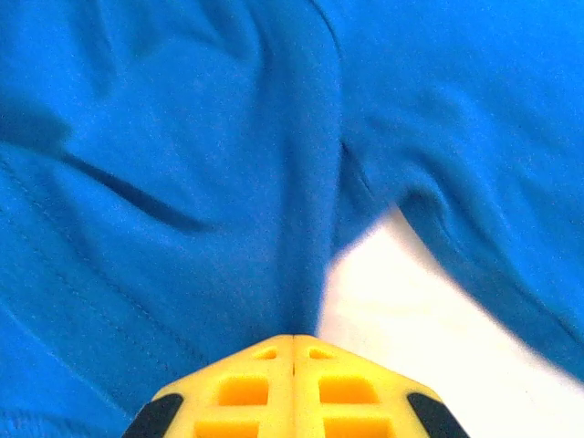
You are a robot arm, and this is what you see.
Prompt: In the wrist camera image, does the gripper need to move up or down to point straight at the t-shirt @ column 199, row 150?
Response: Up

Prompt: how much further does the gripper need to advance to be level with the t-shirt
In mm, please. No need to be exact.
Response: 39 mm

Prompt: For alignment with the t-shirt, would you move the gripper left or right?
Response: Left

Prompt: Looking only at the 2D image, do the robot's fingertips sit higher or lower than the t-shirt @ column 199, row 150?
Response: Lower

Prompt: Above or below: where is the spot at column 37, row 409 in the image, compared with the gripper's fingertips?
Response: Below

